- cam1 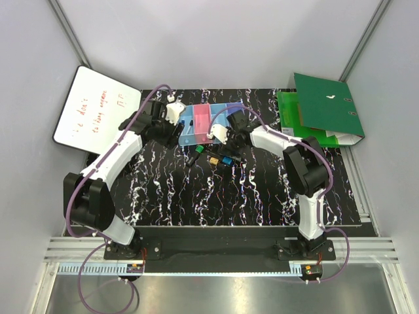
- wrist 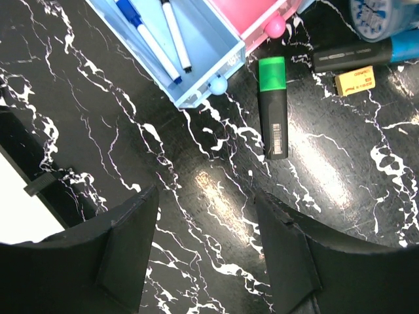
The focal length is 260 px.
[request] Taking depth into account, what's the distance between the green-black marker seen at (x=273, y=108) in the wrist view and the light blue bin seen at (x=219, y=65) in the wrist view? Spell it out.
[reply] three inches
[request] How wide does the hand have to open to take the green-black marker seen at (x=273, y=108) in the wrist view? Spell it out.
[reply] one inch
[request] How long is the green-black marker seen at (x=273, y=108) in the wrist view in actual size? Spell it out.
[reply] four inches
